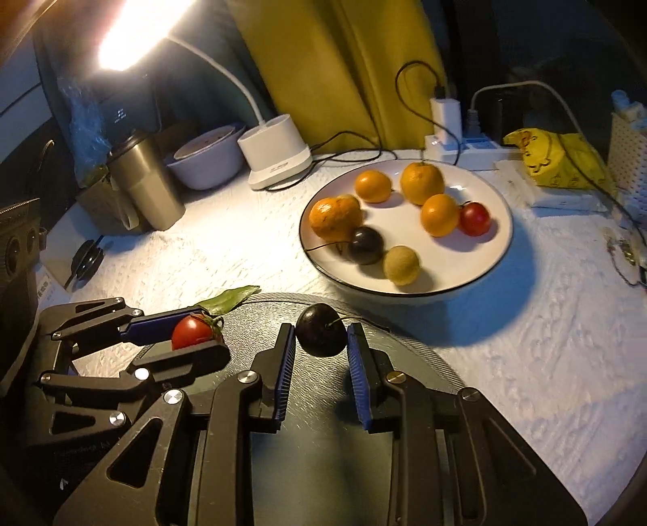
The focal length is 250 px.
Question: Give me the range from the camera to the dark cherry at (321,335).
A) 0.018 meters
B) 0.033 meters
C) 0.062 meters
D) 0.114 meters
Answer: D) 0.114 meters

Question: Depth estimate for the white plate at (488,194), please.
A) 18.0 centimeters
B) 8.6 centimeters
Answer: A) 18.0 centimeters

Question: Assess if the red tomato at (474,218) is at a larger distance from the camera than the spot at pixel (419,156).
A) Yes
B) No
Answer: B) No

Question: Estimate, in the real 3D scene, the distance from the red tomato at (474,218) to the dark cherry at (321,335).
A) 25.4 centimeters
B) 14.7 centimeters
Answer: B) 14.7 centimeters

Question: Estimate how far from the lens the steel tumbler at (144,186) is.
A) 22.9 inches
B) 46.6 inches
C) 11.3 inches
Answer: C) 11.3 inches

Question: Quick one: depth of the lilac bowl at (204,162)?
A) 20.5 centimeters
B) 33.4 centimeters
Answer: B) 33.4 centimeters

